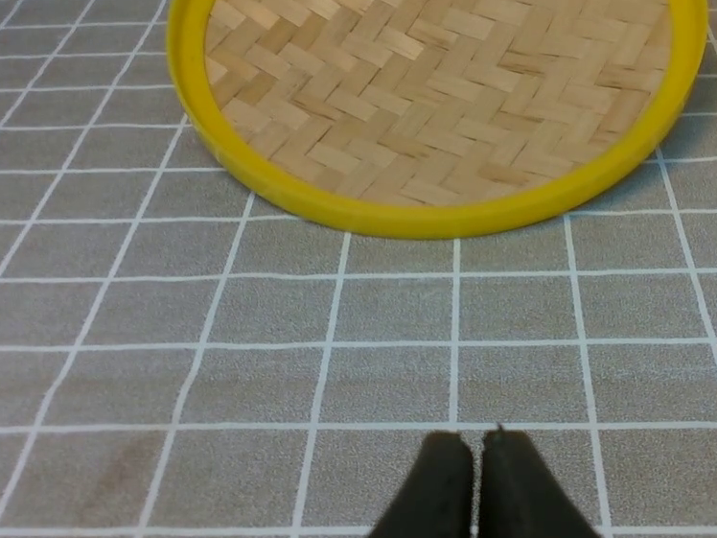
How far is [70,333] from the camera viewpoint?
1.121ft

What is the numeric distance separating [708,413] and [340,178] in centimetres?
18.3

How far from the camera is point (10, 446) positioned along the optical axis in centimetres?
30.1

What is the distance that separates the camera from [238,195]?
0.402m

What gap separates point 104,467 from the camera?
29.1 cm

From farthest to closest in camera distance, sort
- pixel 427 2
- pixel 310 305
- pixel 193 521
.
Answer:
pixel 427 2 → pixel 310 305 → pixel 193 521

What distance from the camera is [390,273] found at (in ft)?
1.156

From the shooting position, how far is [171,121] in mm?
457

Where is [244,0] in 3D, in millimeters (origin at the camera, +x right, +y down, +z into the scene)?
(-53, -128, 425)

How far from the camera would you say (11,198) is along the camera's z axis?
1.354ft

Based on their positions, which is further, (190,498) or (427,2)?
(427,2)

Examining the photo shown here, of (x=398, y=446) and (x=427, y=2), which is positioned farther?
(x=427, y=2)

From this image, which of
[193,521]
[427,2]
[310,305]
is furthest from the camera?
[427,2]

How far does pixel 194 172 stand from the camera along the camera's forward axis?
419mm

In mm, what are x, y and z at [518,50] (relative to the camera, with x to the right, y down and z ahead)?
(74, -102, 400)

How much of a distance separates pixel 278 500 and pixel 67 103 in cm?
28.8

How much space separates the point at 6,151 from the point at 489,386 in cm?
27.7

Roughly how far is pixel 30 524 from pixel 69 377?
0.201ft

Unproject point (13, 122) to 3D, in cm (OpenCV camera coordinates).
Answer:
(-17.3, -7.4, 46.6)

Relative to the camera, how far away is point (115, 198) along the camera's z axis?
0.408 meters

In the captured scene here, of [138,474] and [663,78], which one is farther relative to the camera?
[663,78]

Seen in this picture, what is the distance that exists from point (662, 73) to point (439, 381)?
18.7 centimetres

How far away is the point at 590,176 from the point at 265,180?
13.9 cm
